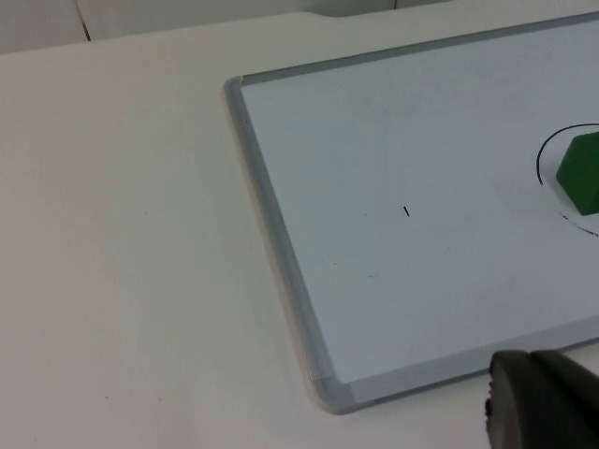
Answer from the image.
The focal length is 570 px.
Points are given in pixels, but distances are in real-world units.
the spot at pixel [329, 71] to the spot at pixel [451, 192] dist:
21.5 cm
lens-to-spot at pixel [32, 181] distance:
53.8 cm
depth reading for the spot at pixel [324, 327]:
43.2 cm
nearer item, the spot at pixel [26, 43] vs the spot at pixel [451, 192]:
the spot at pixel [451, 192]
